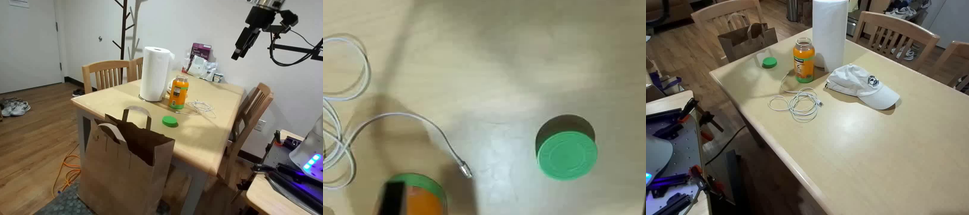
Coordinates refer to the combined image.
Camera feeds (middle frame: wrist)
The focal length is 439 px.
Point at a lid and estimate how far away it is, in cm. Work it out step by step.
Position in the image: (568, 155)
Endpoints: (537, 155), (597, 155)
Size in the image = 597 − 537 = 60 px
Physical size ≈ 6.9 cm
Depth = focal length × physical size / size in the image = 439 × 6.9 / 60 = 50.5 cm
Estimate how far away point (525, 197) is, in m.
0.575
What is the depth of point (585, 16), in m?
0.449
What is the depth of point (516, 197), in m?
0.575
